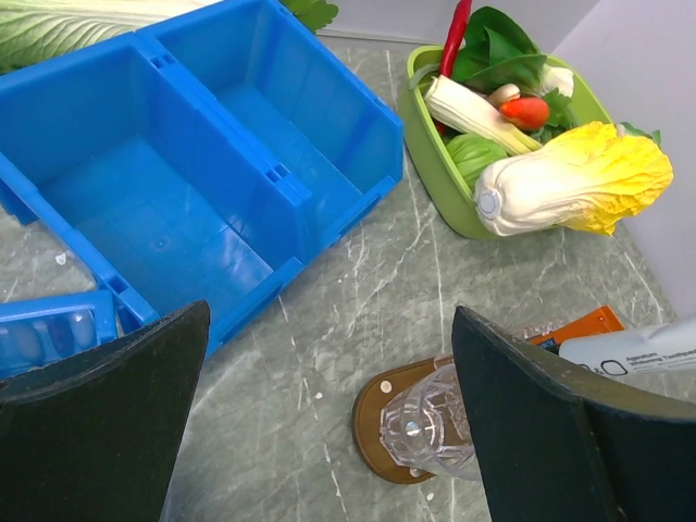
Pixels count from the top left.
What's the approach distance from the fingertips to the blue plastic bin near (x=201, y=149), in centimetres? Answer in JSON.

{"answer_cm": 24}

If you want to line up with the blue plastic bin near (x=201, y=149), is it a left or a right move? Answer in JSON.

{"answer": "left"}

